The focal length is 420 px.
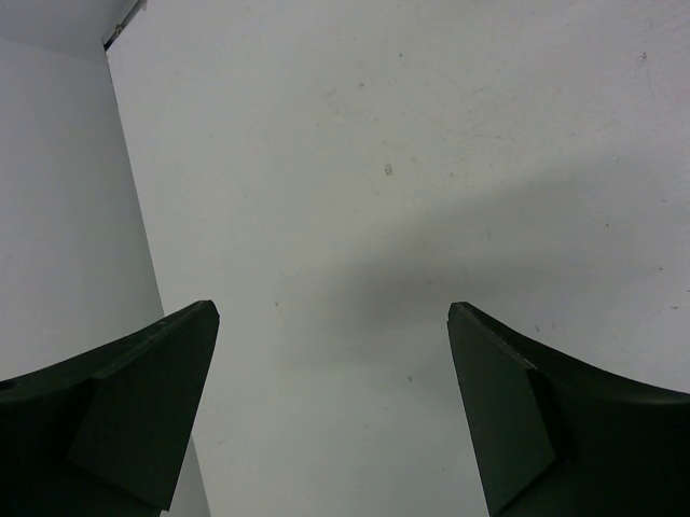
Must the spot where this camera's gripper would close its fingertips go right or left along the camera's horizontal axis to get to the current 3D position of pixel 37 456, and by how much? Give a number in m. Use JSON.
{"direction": "left", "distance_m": 0.042}

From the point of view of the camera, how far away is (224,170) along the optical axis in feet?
1.167

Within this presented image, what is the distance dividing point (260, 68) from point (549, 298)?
0.257m

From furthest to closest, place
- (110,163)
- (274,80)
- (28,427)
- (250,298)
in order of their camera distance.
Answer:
(110,163)
(250,298)
(274,80)
(28,427)

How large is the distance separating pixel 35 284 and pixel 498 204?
19.17 inches

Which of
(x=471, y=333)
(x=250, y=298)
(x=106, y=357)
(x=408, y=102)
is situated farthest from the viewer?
(x=250, y=298)

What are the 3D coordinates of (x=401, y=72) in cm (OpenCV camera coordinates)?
(3.1, -11.2, 24.4)

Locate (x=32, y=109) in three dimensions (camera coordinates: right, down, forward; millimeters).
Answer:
(-372, -183, 491)

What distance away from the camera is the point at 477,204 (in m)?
0.226

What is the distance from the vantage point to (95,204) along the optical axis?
521 millimetres

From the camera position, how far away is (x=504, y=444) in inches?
3.86

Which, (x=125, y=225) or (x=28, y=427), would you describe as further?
(x=125, y=225)

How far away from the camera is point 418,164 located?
245 mm

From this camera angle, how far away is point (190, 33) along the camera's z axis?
36.3 centimetres

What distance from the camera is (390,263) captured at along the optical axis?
10.40 inches

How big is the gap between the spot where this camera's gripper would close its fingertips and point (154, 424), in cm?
6.7

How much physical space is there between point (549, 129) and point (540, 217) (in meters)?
0.042

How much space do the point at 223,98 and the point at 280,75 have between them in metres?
0.069

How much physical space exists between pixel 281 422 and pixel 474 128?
0.268 metres

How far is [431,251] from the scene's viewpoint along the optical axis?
0.807 ft

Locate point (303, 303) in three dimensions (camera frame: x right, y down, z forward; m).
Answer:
(-0.033, 0.029, 0.316)

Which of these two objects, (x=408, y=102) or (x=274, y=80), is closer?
(x=408, y=102)

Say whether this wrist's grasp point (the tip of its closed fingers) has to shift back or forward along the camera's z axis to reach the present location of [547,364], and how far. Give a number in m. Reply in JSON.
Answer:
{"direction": "back", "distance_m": 0.062}

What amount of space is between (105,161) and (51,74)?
0.379ft

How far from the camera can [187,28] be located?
14.39 inches

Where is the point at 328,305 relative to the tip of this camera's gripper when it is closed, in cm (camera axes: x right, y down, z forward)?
(-0.8, 1.3, 15.1)

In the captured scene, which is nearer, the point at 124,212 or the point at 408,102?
the point at 408,102
